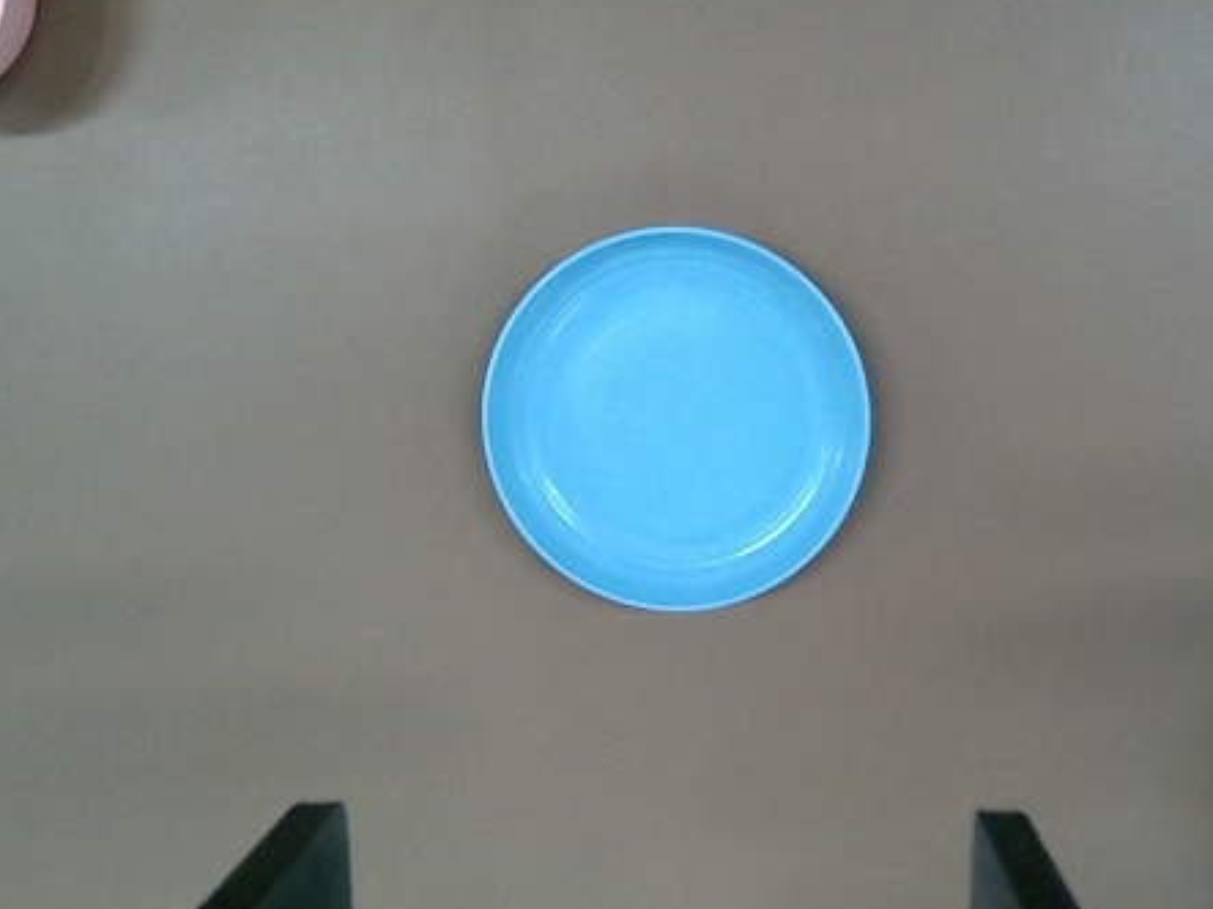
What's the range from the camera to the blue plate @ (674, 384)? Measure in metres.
approx. 0.560 metres
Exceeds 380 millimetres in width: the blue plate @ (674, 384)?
no
